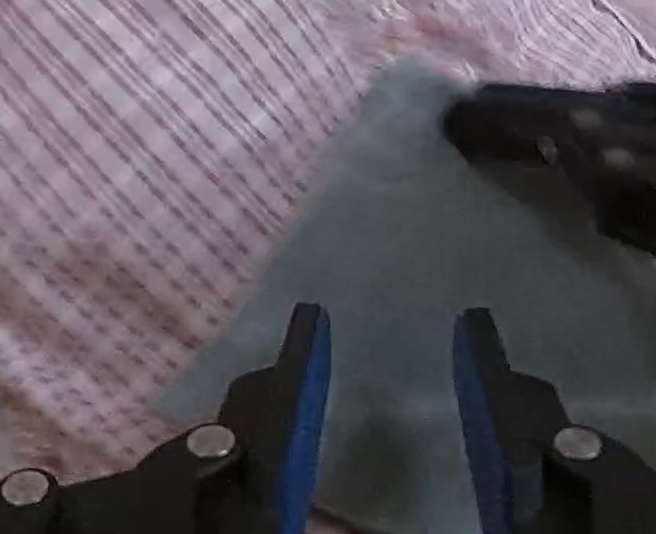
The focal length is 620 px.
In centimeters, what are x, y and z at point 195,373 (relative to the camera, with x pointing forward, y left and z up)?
(14.6, 3.2, -2.6)

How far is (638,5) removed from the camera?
0.300 metres

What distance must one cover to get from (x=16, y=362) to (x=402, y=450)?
0.103 meters

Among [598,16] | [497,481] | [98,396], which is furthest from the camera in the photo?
[598,16]

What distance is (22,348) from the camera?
14.9cm

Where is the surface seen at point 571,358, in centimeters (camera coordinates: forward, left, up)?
(17.2, -7.1, -2.9)

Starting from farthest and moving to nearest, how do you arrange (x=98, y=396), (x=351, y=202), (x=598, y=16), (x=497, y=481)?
(x=598, y=16), (x=351, y=202), (x=98, y=396), (x=497, y=481)

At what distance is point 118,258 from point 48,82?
0.168 feet

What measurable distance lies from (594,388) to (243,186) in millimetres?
117

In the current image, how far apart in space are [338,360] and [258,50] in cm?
8.9

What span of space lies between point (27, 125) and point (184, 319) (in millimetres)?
65

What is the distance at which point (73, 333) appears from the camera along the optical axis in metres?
0.147

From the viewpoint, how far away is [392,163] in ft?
0.579

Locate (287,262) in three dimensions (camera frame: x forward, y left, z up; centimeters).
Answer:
(15.8, 1.0, 0.1)

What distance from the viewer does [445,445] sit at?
0.492 feet

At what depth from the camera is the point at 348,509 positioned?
0.141 m

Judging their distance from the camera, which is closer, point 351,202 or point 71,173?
point 71,173

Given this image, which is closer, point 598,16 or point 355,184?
point 355,184

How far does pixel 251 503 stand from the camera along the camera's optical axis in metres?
0.078

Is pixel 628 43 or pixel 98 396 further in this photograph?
pixel 628 43

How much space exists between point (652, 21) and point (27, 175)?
1.075 feet

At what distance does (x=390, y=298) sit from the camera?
6.36 inches

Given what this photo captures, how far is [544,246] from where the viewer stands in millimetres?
182
